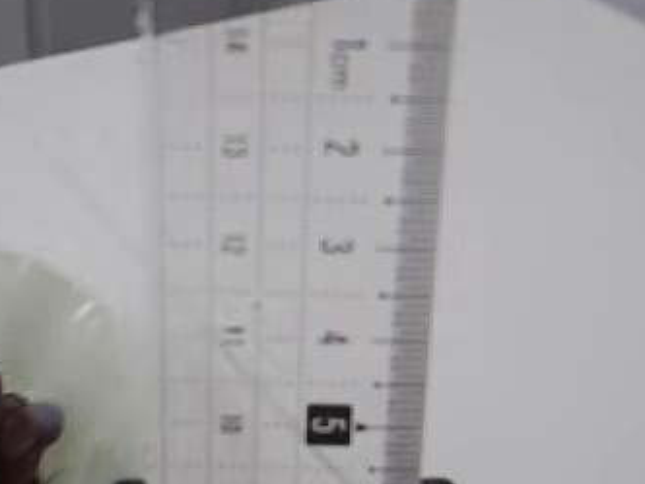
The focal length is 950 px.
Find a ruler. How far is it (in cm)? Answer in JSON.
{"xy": [302, 105], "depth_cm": 9.2}
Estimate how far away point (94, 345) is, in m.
0.443
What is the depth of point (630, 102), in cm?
80.5
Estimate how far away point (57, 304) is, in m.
0.460
